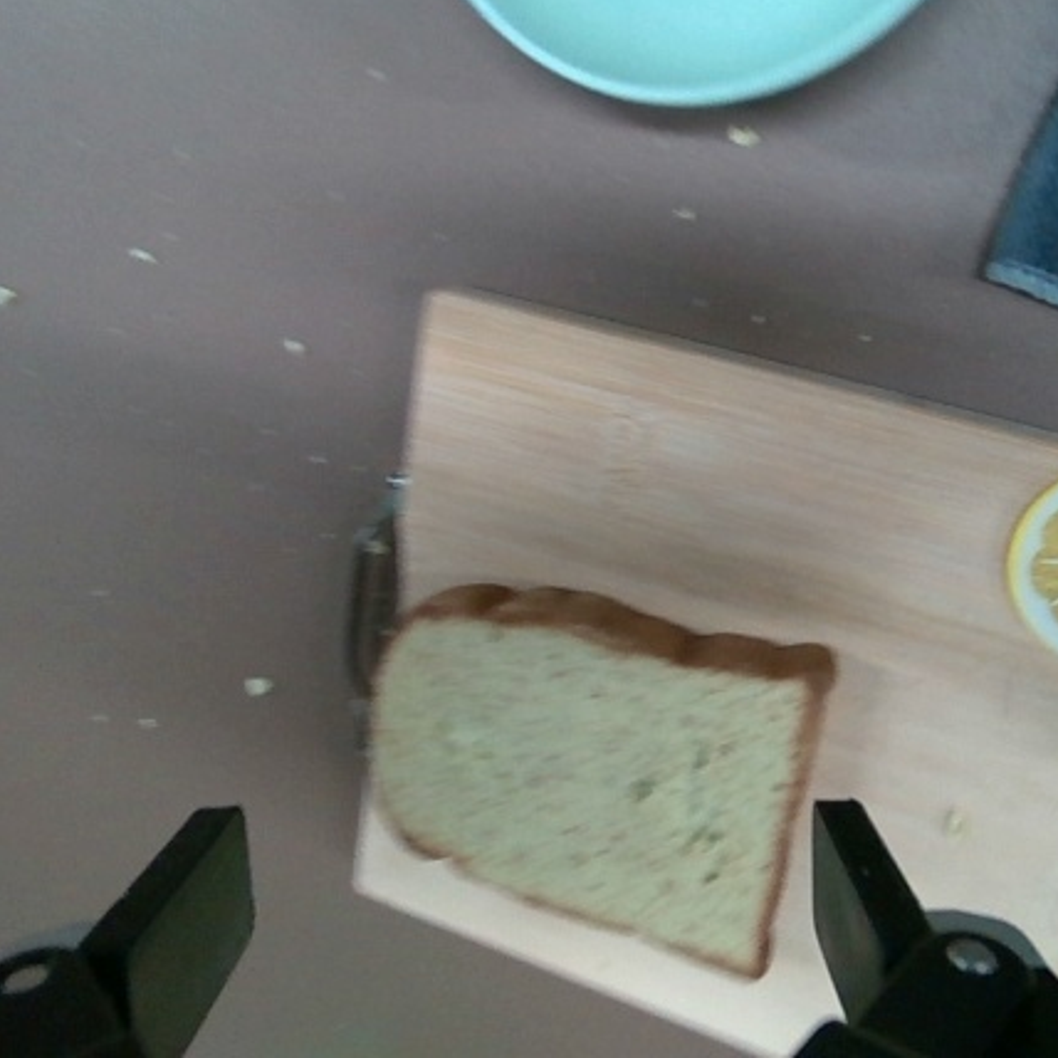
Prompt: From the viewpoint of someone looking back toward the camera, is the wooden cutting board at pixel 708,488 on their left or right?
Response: Left.

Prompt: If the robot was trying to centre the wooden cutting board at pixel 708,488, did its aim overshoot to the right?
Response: No.

